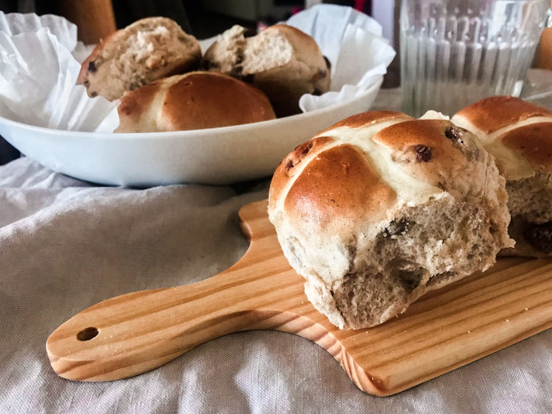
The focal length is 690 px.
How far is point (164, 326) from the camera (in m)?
0.240
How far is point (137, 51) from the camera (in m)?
0.327
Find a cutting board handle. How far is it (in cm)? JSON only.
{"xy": [170, 316], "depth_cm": 24.4}
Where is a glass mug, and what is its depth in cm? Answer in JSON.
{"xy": [478, 43], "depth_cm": 36.5}
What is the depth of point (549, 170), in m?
0.255
